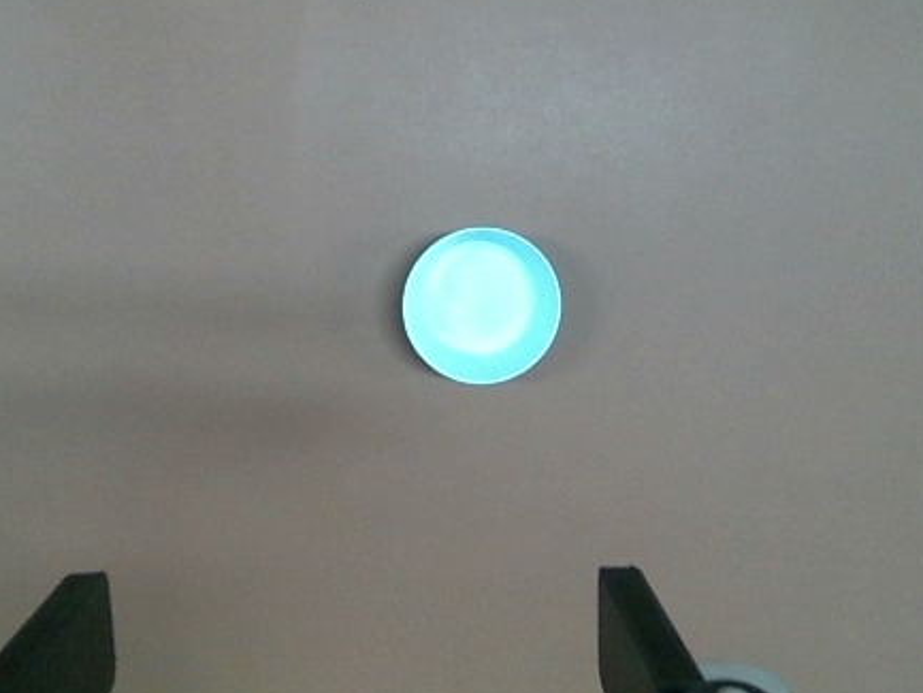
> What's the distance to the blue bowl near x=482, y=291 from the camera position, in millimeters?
Around 662 mm.
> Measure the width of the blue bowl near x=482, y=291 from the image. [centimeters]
Around 12.1 cm.
